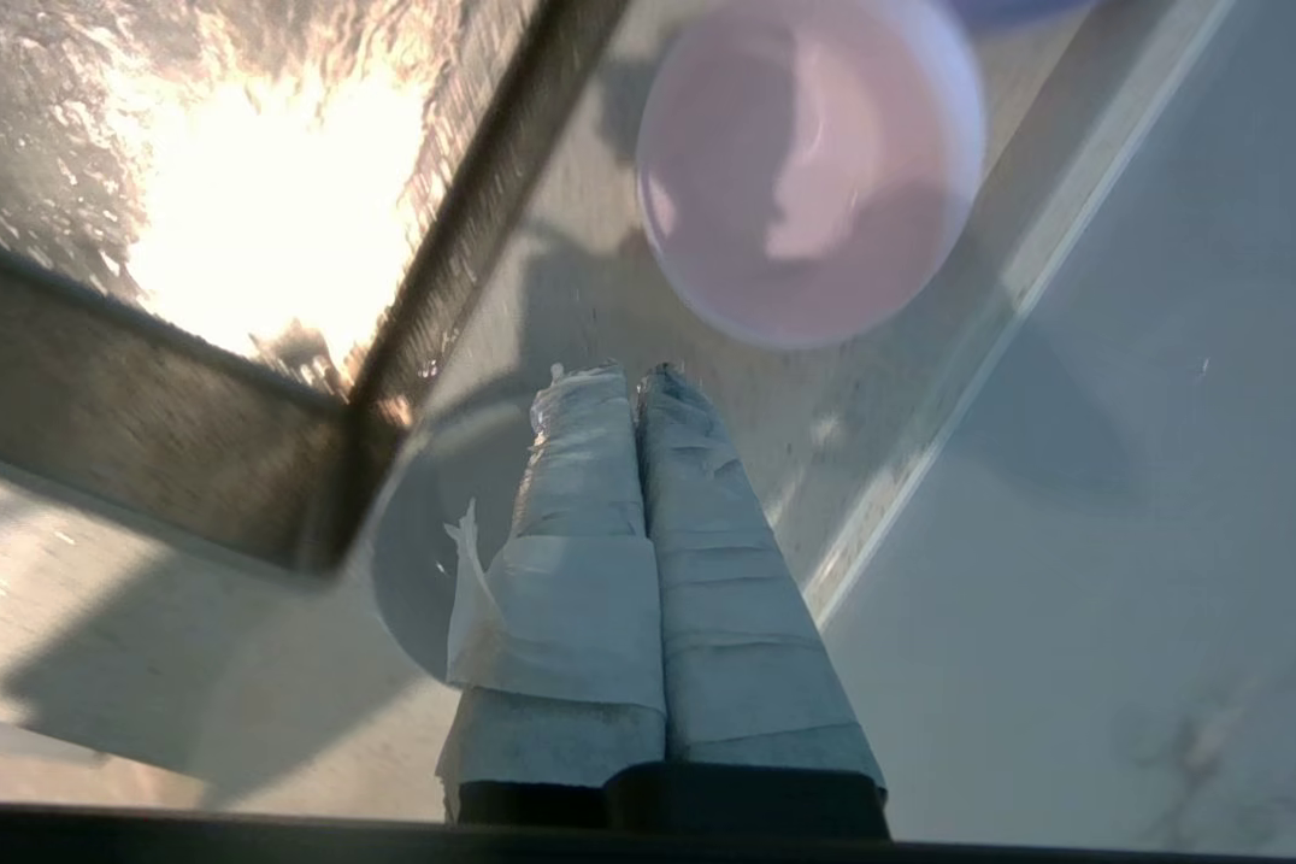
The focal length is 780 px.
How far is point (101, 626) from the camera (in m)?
0.307
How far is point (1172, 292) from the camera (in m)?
0.257
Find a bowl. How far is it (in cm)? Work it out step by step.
Location: (810, 163)
Opposite edges: (637, 175), (982, 175)
Size in the image = 982 − 637 = 345 px
Physical size ≈ 12.4 cm
Depth = focal length × physical size / size in the image = 780 × 12.4 / 345 = 28.0 cm
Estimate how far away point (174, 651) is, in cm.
31.5
